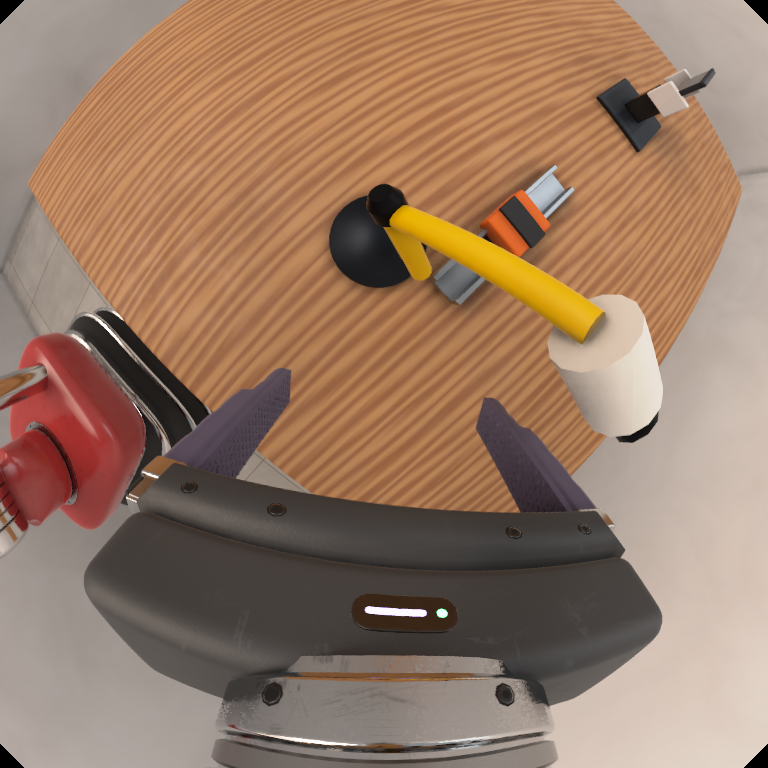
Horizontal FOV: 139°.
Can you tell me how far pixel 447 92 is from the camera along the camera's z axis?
0.31 metres

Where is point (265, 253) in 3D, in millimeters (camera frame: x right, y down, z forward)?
(-147, -162, 351)

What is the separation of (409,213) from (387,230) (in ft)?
0.14

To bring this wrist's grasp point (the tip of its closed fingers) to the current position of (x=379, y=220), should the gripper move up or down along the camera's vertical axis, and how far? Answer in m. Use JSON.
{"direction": "up", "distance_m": 0.140}

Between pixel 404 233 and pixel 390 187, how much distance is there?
3.9 cm

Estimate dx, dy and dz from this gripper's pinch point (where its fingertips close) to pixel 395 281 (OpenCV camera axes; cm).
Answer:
(1.2, -13.4, 16.0)

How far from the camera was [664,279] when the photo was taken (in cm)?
41.4

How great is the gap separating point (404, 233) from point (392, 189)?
0.120 ft

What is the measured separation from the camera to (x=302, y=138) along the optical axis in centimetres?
31.4

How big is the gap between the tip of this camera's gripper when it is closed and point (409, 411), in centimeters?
22.0

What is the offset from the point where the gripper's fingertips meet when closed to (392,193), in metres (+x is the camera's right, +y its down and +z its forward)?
(0.005, -0.155, 0.002)

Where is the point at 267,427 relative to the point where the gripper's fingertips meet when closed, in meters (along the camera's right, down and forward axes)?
(-0.065, 0.013, -0.043)

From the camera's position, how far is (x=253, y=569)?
1.93 inches

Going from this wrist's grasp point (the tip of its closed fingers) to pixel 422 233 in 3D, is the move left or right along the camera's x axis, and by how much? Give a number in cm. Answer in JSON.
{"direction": "right", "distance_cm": 2.5}

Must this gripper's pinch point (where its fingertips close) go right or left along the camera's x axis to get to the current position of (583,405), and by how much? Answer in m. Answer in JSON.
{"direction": "right", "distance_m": 0.105}

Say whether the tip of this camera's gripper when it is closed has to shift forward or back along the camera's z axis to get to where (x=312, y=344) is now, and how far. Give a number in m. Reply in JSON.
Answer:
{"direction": "forward", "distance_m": 0.180}

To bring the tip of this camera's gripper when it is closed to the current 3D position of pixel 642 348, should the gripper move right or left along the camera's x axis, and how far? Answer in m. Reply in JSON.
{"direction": "right", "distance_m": 0.115}

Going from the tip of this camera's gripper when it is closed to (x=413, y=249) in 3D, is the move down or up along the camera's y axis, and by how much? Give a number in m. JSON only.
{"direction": "up", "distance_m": 0.135}

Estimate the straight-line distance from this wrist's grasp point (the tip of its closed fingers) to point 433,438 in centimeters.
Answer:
24.9

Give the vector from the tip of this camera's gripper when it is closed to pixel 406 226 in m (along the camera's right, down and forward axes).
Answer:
(0.015, -0.126, 0.005)
